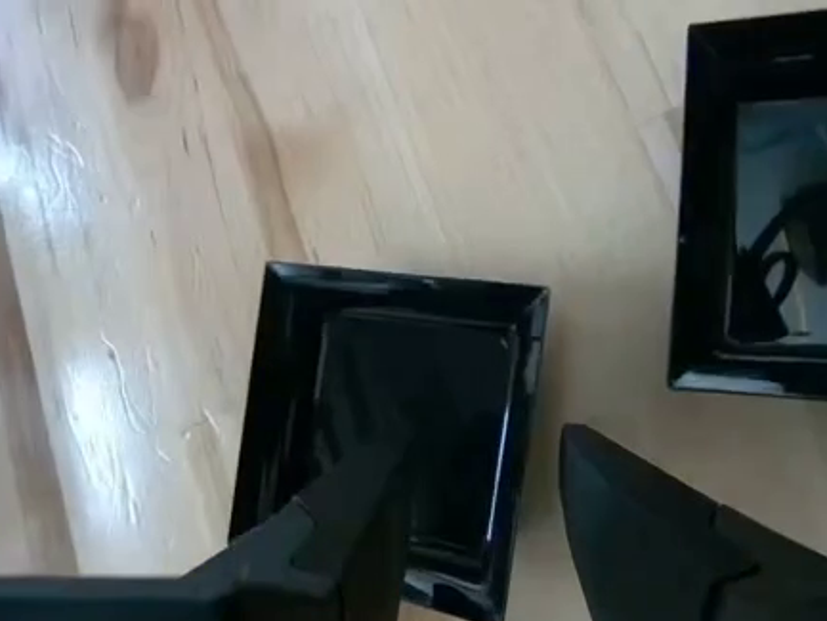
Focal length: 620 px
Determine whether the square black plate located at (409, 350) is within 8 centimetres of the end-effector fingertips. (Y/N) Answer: Y
